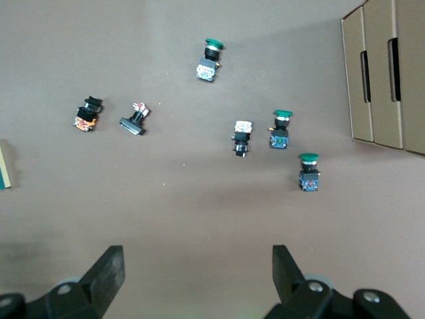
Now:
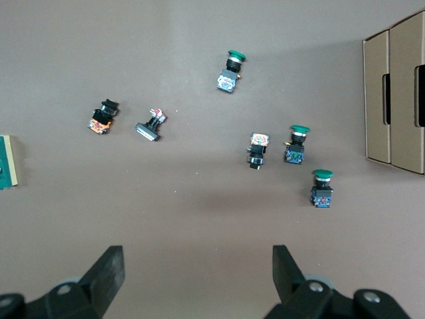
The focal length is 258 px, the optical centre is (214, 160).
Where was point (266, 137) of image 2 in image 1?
[249, 123]
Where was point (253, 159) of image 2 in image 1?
[238, 146]
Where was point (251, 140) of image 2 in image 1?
[235, 128]
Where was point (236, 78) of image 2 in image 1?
[215, 67]
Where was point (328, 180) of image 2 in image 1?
[314, 163]
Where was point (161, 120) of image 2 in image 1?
[144, 114]
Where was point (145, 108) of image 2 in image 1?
[128, 103]
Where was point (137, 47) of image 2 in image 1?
[116, 42]
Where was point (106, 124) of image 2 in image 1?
[91, 121]
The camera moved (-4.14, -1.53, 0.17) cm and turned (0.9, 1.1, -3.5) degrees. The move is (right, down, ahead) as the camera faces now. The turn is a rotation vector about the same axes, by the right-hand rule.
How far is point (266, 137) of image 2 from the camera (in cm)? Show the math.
In image 1: (249, 123)
Lens distortion: small
With the camera's turn undone = (249, 123) rotated by (-0.9, -1.1, 3.5) degrees = (246, 129)
Shift in x = 246 - 266 = -20 px
Pixels from centre = 246 - 214 = 32 px
Depth = (focal length * move right - pixels from centre * move ahead) / shift = (258 * (-4.14) - 32 * 0.17) / (-20) = (-1068.12 - 5.44) / (-20) = -1073.56 / (-20) = 53.7 cm
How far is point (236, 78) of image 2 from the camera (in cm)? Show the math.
In image 1: (215, 67)
Lens distortion: small
With the camera's turn undone = (215, 67) rotated by (-0.9, -1.1, 3.5) degrees = (216, 72)
Shift in x = 216 - 236 = -20 px
Pixels from centre = 216 - 214 = 2 px
Depth = (focal length * move right - pixels from centre * move ahead) / shift = (258 * (-4.14) - 2 * 0.17) / (-20) = (-1068.12 - 0.34) / (-20) = -1068.46 / (-20) = 53.4 cm
